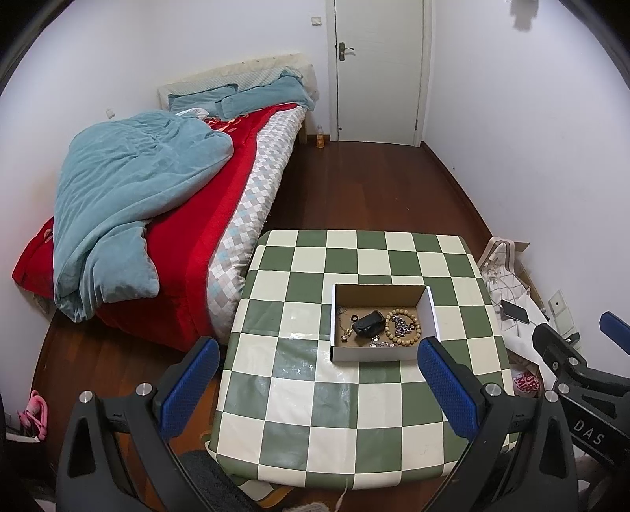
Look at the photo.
How far is the black case at x=368, y=324 away from the white door at x=378, y=71? Give it in centimetres. No need to be exact. Say it as you would aloud.
two hundred fifteen centimetres
The point at x=278, y=61 or the black case at x=368, y=324, farther from camera?
the point at x=278, y=61
From the camera, how far is the green-and-cream checkered table at x=307, y=398? Give it in centimetres. No need to be exact. Say it as you would aloud.
thirty-four centimetres
